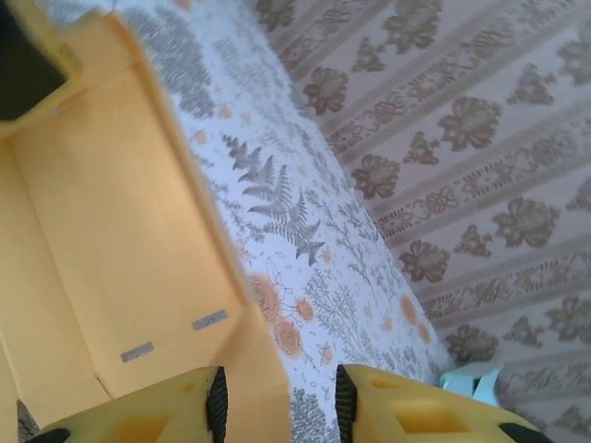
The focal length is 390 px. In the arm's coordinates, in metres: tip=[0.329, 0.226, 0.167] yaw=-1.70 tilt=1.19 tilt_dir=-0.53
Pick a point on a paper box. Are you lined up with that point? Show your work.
Paper box: at (108, 227)
Where the gripper would land if lowered straight down: (57, 440)
Error right in the image: about -0.016 m, ignoring height (the point only appears right of the landing spot because of the viewpoint)
Error up in the image: about 0.097 m
Image right, in the arm's axes = (cos(yaw), sin(yaw)) = (cos(-1.70), sin(-1.70)) = (-0.129, -0.992)
Image up, in the arm's axes = (-sin(yaw), cos(yaw)) = (0.992, -0.129)
Move = error right * image right + error up * image up = -0.016 * (-0.129, -0.992) + 0.097 * (0.992, -0.129) = (0.098, 0.003) m
Goal = tip + move = (0.329, 0.226) + (0.098, 0.003) = (0.427, 0.229) m
Length of the move = sqrt(0.098^2 + 0.003^2) = 0.098 m
Lined up (within 0.02 m)? 0.098 >= 0.02, so no
